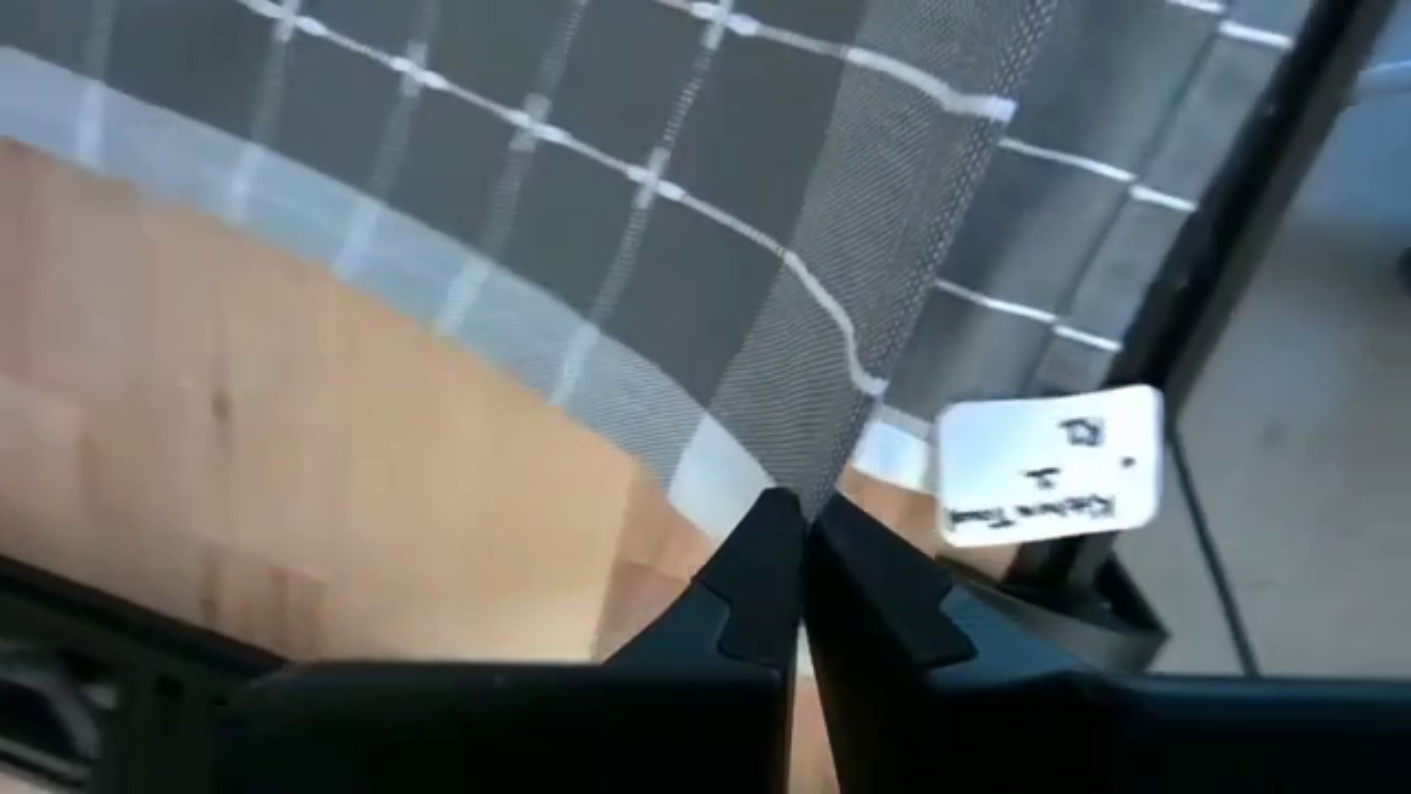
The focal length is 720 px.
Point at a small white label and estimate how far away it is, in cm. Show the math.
Pixel: (1050, 462)
Opposite edges: (1043, 399), (1057, 537)
Size in pixels = √((1057 − 1043)² + (537 − 399)²) = 139 px
Physical size ≈ 3.2 cm
Distance = focal length × physical size ÷ size in pixels = 720 × 3.2 ÷ 139 = 16.6 cm
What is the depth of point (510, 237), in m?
0.178
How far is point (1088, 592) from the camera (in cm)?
16.4
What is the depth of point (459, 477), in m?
0.200
